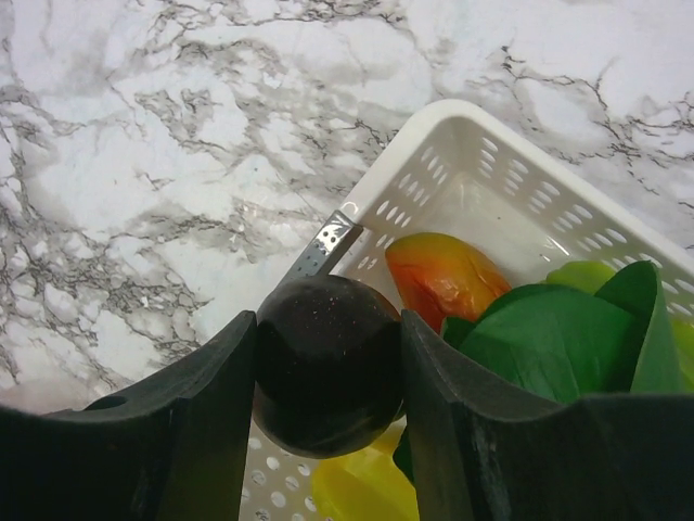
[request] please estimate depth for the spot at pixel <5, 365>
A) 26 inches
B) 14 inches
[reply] B
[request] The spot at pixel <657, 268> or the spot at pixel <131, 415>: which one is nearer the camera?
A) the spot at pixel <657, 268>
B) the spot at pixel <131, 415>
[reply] B
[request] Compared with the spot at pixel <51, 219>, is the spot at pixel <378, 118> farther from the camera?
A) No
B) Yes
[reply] A
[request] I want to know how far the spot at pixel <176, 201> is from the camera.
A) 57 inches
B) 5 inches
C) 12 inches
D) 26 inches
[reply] C
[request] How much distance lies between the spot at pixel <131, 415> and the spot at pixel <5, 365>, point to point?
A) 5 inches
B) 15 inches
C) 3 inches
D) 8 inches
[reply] B
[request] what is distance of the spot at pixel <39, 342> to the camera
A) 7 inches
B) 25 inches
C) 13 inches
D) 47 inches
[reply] C
